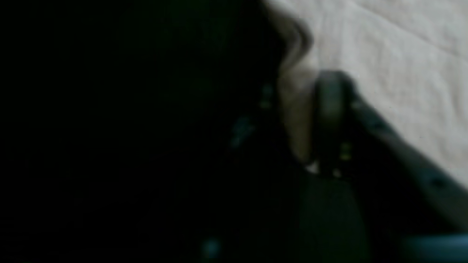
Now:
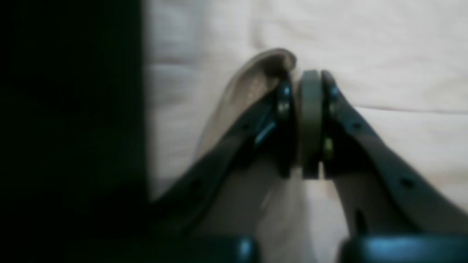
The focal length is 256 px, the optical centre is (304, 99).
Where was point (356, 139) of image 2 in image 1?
on the gripper
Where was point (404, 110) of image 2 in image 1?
out of view
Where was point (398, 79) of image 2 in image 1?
out of view
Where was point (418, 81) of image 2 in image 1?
out of view
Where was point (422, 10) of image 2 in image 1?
out of view
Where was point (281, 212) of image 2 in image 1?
out of view
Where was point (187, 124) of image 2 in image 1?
out of view
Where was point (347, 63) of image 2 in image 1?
out of view
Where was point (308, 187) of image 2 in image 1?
out of view
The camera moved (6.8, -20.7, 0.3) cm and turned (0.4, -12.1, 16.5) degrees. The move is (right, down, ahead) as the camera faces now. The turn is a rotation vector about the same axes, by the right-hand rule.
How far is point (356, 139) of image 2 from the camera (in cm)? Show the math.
Same point in image 1: it moves with the camera, so can't triangulate
Depth ≈ 7.7 cm
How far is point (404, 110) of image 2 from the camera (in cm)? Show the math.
Same point in image 1: out of view, so can't triangulate
Depth ≈ 15.6 cm
